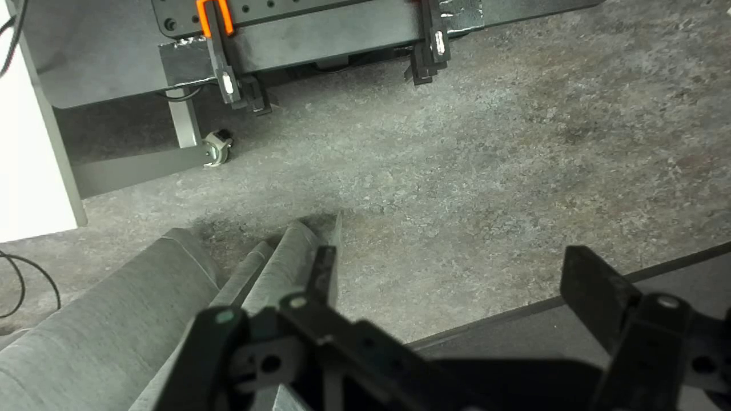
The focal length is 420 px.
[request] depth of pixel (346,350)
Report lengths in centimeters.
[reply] Roughly 8.9 cm from the viewpoint.
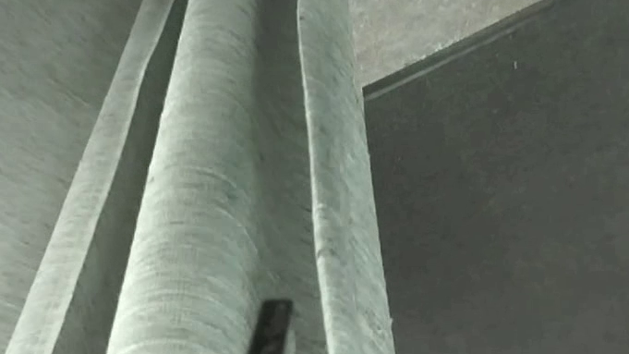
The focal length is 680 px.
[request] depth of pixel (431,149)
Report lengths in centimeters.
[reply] Roughly 166.1 cm from the viewpoint.
